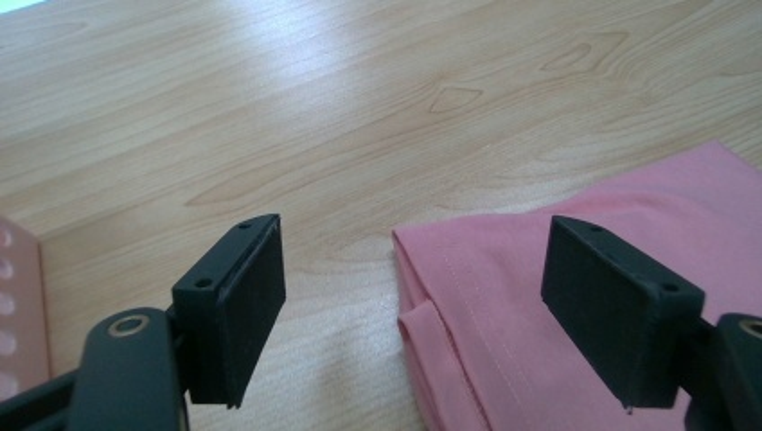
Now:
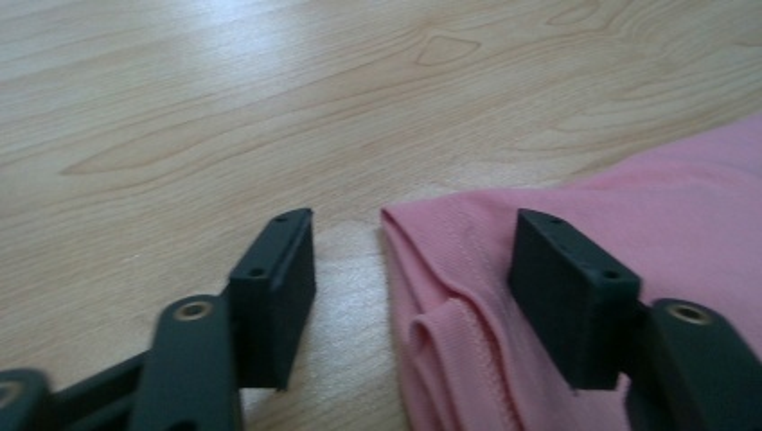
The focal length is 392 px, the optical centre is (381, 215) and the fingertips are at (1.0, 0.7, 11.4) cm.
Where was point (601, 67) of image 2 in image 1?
[585, 104]
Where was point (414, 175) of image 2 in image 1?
[423, 200]
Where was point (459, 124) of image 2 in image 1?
[460, 159]
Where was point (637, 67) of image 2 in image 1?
[618, 102]
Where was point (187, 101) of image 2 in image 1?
[263, 150]
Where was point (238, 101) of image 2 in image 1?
[296, 149]
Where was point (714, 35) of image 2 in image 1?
[697, 67]
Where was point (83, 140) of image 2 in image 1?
[197, 182]
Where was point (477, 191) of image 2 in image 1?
[467, 212]
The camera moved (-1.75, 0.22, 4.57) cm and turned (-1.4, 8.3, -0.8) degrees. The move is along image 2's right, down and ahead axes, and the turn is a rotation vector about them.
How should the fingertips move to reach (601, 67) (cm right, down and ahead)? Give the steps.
Match in image 1: (585, 104)
Lens distortion: small
Corrected for the turn = (585, 104) rotated by (1.4, -8.3, 0.8) degrees = (520, 103)
Parallax in x = 520 − 601 = -81 px
Pixels from centre = 520 − 381 = 139 px
Depth = (focal length × move right − pixels from centre × move ahead) ÷ parallax = (392 × (-1.75) − 139 × 4.57) ÷ (-81) = (-686 − 635.23) ÷ (-81) = -1321.23 ÷ (-81) = 16.3 cm
Right of the camera ≈ 9.3 cm
Down from the camera ≈ -6.3 cm
From the fingertips = (right, down, depth) − fingertips = (9.3, -6.3, 16.3) − (1.0, 0.7, 11.4) = (8.3, -7.0, 4.9) cm
Between the fingers? no
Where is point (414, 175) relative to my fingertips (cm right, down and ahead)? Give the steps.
Match in image 1: (423, 200)
Lens distortion: small
Corrected for the turn = (423, 200) rotated by (1.4, -8.3, 0.8) degrees = (366, 191)
Parallax in x = 366 − 414 = -48 px
Pixels from centre = 366 − 381 = -15 px
Depth = (focal length × move right − pixels from centre × move ahead) ÷ parallax = (392 × (-1.75) − (-15) × 4.57) ÷ (-48) = (-686 − (-68.55)) ÷ (-48) = -617.45 ÷ (-48) = 12.9 cm
Right of the camera = (x − centre x) × depth ÷ focal length = (414 − 381) × 12.9 ÷ 392 = 1.1 cm
Down from the camera = (y − centre y) × depth ÷ focal length = (175 − 215) × 12.9 ÷ 392 = -1.3 cm
From the fingertips = (right, down, depth) − fingertips = (1.1, -1.3, 12.9) − (1.0, 0.7, 11.4) = (0.1, -2.0, 1.5) cm
Between the fingers? no
